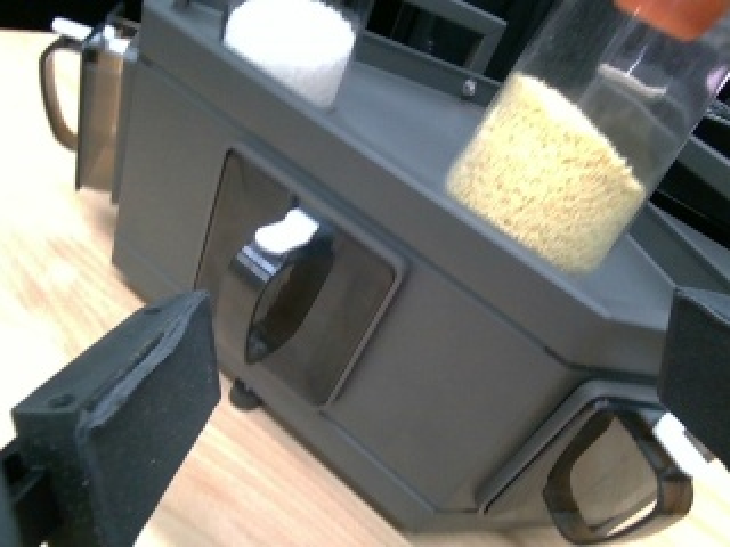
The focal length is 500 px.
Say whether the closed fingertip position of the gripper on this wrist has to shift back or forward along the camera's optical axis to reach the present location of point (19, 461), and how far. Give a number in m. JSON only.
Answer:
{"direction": "back", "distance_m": 0.052}

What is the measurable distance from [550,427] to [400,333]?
0.180 feet

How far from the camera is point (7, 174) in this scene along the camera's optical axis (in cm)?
27.7

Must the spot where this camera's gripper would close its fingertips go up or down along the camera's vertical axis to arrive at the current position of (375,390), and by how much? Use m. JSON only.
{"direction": "down", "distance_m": 0.034}

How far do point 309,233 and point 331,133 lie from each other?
3.3 cm

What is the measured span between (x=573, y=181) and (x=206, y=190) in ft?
0.449

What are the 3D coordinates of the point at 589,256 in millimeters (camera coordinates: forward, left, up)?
(162, -76, 6)

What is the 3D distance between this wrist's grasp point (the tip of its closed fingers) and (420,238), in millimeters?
44

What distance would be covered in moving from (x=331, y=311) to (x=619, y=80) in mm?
116

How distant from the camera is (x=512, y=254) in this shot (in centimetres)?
13.7

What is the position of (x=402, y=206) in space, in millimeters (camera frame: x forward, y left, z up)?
(152, -12, 21)

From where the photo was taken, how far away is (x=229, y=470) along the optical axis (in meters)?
0.193

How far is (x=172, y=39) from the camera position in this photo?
0.626ft

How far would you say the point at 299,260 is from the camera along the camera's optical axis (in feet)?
0.529

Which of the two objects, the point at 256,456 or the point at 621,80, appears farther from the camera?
the point at 256,456

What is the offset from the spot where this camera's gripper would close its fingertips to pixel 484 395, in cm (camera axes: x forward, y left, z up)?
(4.2, -2.3, -3.0)

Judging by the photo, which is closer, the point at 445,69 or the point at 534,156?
the point at 534,156

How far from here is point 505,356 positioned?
0.480 feet

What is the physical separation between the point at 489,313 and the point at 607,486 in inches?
2.65

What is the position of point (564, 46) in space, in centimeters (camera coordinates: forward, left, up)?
(14.3, -5.9, 6.7)

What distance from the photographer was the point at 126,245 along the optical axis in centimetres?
24.2

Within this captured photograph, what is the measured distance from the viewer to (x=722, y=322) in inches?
2.99

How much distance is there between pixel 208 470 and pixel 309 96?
160mm

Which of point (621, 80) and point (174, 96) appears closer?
point (621, 80)

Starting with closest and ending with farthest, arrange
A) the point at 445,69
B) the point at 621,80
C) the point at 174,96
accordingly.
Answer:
the point at 621,80 < the point at 174,96 < the point at 445,69

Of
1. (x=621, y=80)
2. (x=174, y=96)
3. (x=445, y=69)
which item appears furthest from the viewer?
(x=445, y=69)

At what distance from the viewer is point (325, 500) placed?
19.7 cm
